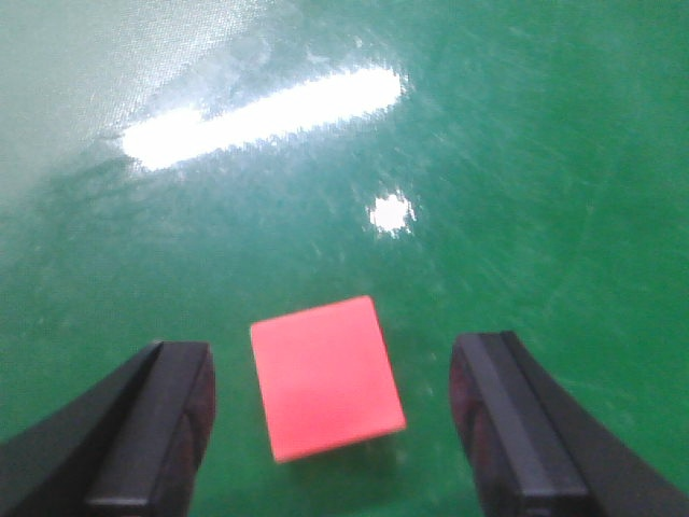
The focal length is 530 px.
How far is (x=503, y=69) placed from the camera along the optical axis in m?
0.226

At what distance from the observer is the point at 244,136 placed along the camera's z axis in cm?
21.3

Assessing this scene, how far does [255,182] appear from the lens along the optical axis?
0.207 meters

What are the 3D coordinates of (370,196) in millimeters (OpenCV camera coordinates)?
(15, -16, 206)

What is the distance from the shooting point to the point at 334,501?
172 millimetres

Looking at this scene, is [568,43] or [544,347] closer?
[544,347]

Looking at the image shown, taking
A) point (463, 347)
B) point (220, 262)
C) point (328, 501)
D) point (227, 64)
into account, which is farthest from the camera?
point (227, 64)

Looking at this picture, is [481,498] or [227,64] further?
[227,64]

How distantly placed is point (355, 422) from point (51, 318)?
0.382 feet

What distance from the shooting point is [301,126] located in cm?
21.5

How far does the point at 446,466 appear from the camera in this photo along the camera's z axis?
0.577ft

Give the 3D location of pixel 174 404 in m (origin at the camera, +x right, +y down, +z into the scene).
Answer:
(-0.026, 0.028, 0.089)

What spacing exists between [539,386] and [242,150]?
15.1cm

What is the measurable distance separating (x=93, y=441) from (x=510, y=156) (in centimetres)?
18.4

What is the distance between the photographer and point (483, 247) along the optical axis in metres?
0.201

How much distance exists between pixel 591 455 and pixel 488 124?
163 millimetres

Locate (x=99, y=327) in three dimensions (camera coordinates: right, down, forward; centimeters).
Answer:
(-8.2, 3.2, 18.8)

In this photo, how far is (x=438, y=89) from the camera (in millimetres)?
223

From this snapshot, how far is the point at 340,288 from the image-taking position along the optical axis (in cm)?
19.5

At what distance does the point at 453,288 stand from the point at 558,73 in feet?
0.348

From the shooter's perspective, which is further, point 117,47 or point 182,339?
point 117,47

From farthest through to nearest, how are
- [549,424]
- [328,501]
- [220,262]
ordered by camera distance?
[220,262] → [328,501] → [549,424]
